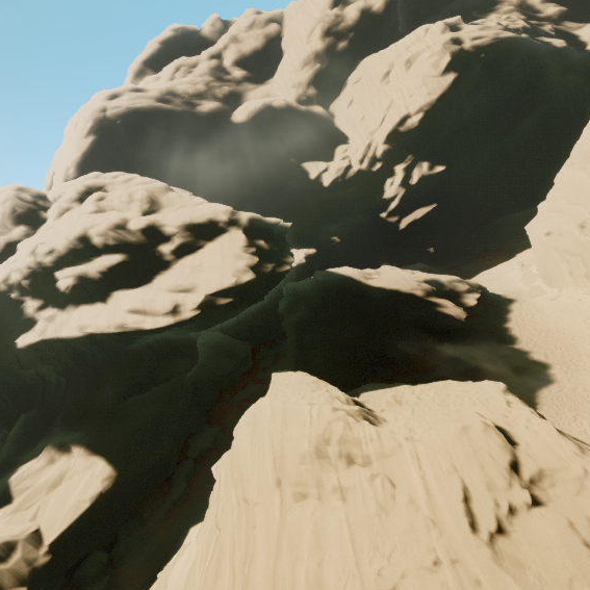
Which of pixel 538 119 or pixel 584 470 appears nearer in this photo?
pixel 584 470

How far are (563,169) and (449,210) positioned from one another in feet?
86.6

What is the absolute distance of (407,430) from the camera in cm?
1345

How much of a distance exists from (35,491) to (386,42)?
91697 mm

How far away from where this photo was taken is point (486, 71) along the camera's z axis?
2212 inches

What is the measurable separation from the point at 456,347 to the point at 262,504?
22873 millimetres

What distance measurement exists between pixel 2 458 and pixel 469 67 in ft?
249

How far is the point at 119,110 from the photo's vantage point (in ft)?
222

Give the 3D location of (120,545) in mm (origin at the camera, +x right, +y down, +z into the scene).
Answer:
(-10555, 15148, 19559)

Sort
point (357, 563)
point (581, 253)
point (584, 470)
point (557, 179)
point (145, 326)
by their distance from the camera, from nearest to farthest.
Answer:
point (357, 563), point (584, 470), point (145, 326), point (581, 253), point (557, 179)

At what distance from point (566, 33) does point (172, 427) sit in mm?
97463

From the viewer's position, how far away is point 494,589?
27.7 feet

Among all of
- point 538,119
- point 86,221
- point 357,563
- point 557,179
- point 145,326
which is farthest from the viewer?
point 538,119

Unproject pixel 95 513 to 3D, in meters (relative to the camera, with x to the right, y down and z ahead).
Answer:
(-11.74, 12.85, 19.05)

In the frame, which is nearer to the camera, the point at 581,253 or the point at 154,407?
the point at 154,407

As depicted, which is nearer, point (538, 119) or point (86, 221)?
point (86, 221)

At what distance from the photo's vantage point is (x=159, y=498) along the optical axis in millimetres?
23004

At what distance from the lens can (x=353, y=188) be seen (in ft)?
217

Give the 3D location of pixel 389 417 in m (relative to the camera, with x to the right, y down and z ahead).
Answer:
(4.30, 5.61, 15.14)

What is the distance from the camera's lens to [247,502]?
41.3 ft

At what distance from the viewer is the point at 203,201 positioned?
28.3 metres

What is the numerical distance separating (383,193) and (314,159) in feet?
53.2

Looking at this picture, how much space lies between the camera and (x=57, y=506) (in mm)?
18696
